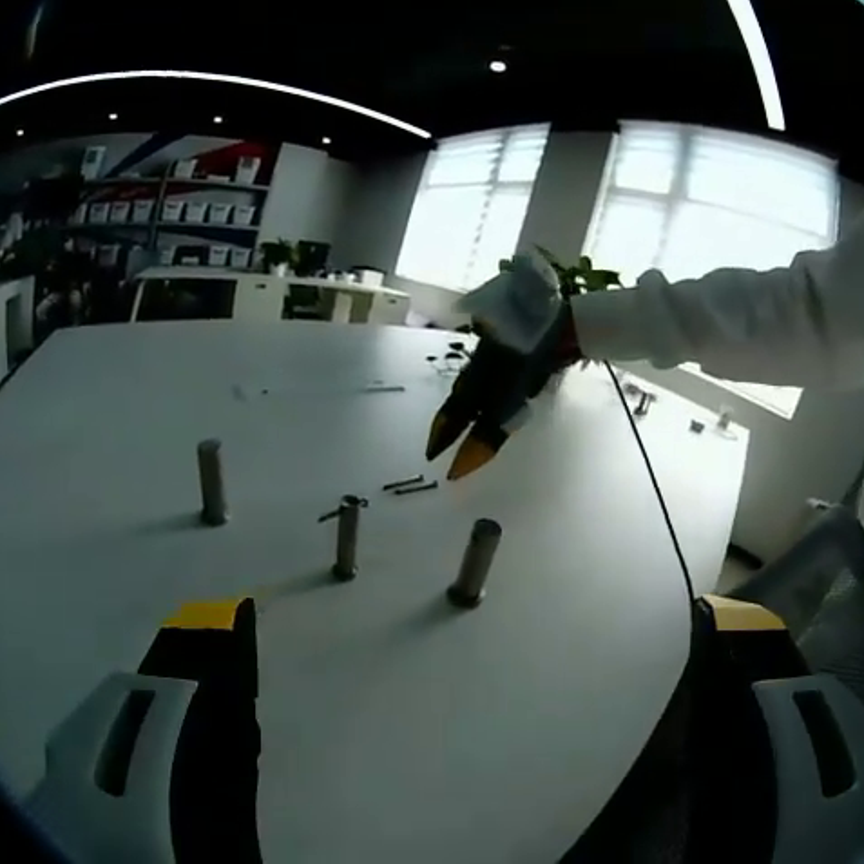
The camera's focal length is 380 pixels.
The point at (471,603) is zero centimetres above the work surface.
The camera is twenty centimetres above the work surface.
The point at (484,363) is fourteen centimetres above the work surface.
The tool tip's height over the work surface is eleven centimetres.
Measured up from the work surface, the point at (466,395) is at eleven centimetres.
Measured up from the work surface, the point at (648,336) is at twenty-one centimetres.
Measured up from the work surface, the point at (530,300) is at twenty-one centimetres.
